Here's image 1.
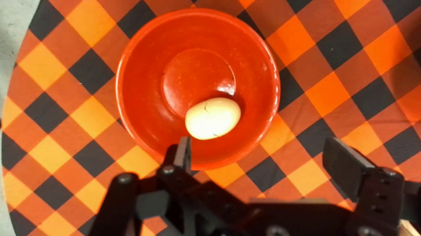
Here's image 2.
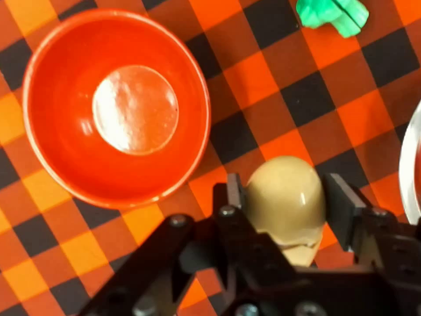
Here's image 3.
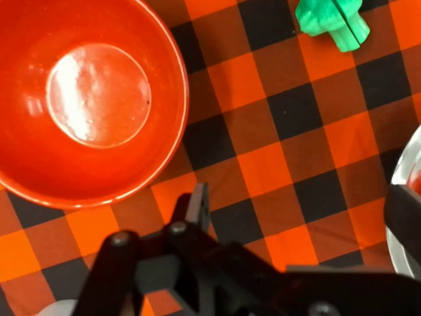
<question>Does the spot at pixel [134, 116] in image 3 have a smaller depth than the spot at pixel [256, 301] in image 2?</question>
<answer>no</answer>
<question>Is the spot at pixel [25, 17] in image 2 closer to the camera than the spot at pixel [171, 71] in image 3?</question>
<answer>no</answer>
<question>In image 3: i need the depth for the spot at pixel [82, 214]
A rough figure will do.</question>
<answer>roughly 300 mm</answer>
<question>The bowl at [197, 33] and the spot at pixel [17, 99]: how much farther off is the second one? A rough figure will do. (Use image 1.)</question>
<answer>roughly 47 mm</answer>
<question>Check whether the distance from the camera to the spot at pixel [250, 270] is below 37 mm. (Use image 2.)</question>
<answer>no</answer>
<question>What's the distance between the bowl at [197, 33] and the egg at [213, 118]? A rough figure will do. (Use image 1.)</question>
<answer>roughly 92 mm</answer>
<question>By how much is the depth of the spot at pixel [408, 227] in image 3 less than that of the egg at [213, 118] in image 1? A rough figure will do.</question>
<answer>128 mm</answer>
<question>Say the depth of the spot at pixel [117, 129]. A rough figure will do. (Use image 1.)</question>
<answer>roughly 310 mm</answer>
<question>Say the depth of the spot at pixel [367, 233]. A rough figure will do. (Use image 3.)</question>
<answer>roughly 287 mm</answer>
